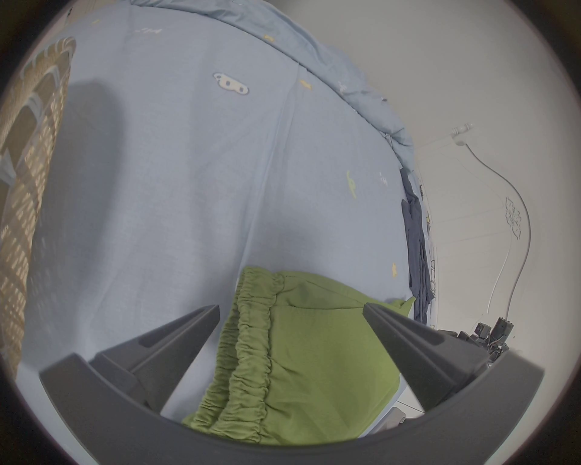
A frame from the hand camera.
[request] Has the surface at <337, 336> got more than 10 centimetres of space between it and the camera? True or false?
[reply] True.
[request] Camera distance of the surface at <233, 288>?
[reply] 11.2 centimetres.
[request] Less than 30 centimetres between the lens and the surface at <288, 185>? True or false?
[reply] True.
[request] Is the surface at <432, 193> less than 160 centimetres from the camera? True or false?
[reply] True.
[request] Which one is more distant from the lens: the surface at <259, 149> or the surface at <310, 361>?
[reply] The surface at <259, 149>.
